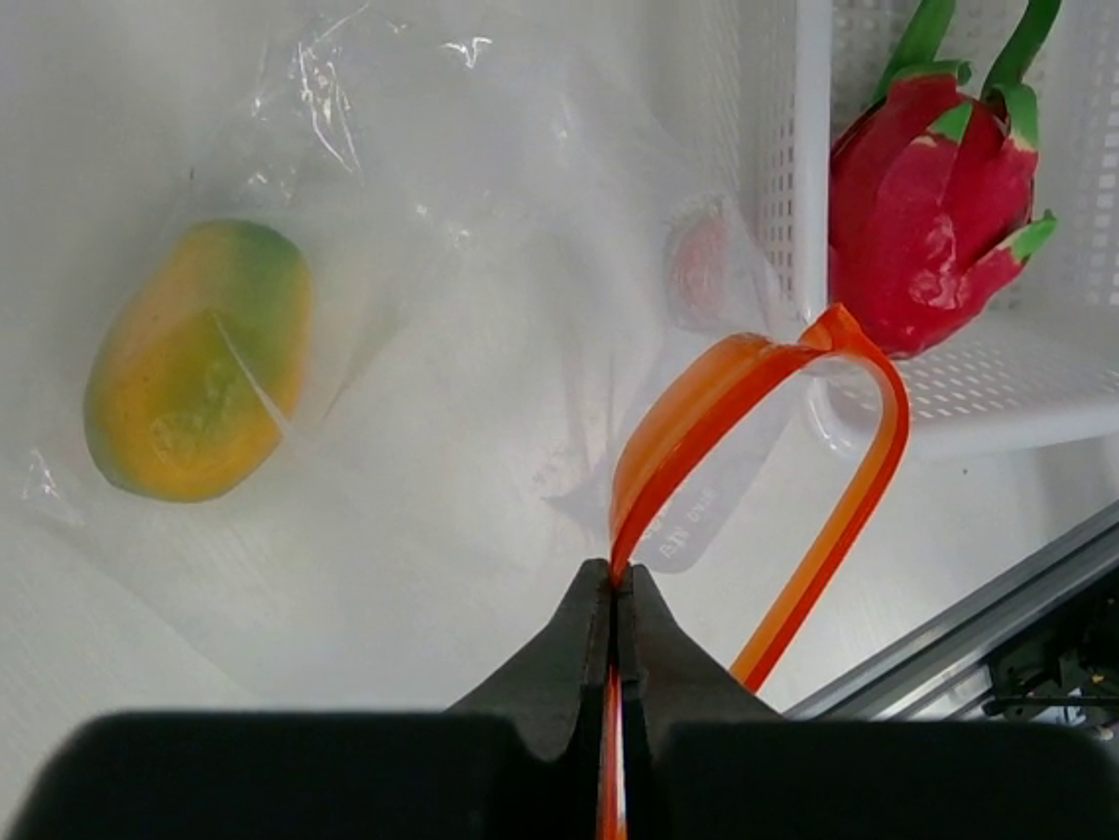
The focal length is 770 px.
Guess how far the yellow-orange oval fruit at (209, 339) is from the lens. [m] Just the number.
0.27
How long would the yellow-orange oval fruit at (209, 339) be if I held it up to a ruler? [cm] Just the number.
11
